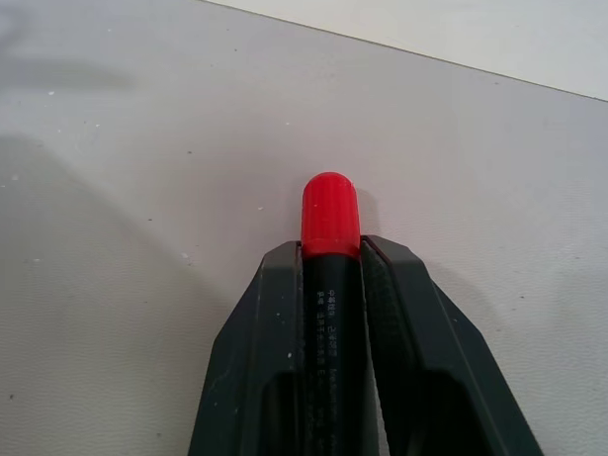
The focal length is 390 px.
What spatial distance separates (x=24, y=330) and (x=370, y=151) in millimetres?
116

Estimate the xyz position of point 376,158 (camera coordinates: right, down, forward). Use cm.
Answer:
(2.5, -2.4, 13.5)

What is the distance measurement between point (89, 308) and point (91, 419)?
0.03m

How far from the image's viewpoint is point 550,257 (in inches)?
4.42

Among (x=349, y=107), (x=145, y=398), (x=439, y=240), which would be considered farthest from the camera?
(x=349, y=107)

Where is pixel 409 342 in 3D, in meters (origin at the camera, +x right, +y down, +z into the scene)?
(0.017, 0.018, 0.061)

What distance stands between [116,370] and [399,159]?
0.10 meters

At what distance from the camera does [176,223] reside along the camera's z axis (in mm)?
123

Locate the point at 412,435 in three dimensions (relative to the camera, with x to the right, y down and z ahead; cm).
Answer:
(1.8, 3.4, 6.3)

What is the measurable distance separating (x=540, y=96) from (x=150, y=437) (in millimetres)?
176

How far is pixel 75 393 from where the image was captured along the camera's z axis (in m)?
0.09

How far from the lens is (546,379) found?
94mm

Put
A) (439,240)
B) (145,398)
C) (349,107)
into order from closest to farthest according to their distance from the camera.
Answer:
(145,398) → (439,240) → (349,107)

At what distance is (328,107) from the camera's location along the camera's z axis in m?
0.15

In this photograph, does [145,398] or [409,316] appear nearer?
[409,316]

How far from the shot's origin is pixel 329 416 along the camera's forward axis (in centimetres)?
7.3

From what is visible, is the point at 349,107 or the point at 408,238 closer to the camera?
the point at 408,238

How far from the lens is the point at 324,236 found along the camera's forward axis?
0.10m

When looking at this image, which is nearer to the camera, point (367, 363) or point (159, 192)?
point (367, 363)

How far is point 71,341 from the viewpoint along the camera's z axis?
0.10 m

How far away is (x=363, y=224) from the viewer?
119 millimetres

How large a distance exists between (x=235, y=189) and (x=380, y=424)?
0.08 m
